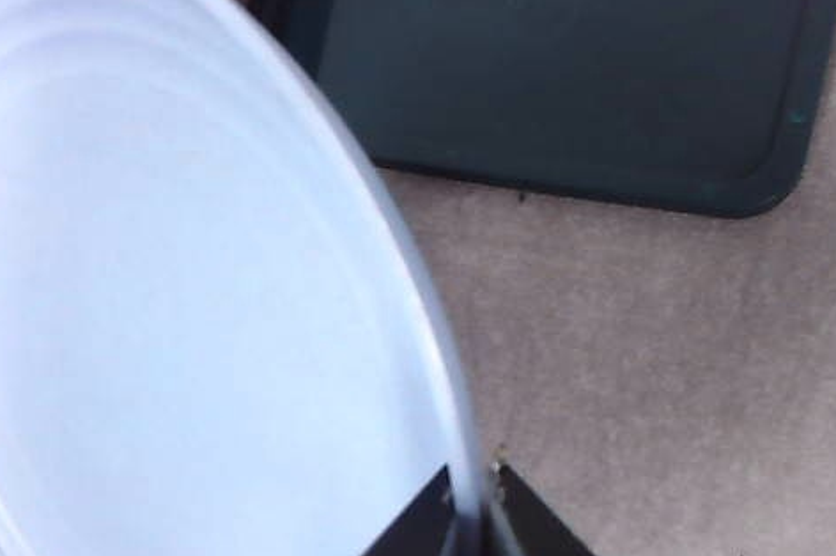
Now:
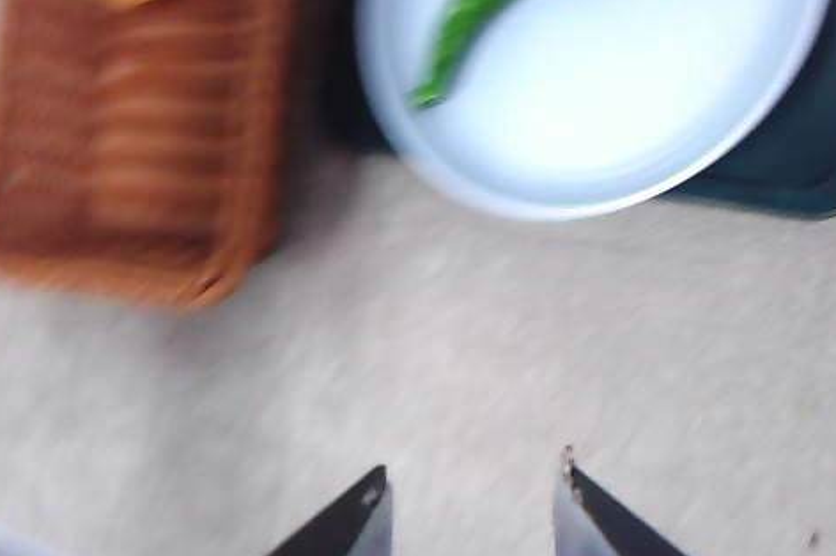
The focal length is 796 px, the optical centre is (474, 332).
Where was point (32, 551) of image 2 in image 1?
out of view
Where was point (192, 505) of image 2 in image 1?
hidden
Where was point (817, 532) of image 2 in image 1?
[745, 554]
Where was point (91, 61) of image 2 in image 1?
out of view
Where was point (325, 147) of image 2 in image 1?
hidden
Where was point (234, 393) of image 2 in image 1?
hidden
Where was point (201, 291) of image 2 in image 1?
hidden
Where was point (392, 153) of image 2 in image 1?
hidden
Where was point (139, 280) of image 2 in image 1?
out of view
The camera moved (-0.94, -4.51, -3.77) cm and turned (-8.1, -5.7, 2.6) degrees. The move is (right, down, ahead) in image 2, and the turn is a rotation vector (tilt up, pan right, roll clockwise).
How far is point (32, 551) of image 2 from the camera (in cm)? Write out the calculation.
Match in image 1: out of view, so can't triangulate
Depth ≈ 49.3 cm
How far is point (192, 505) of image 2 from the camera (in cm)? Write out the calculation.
Match in image 1: hidden, so can't triangulate
Depth ≈ 44.4 cm
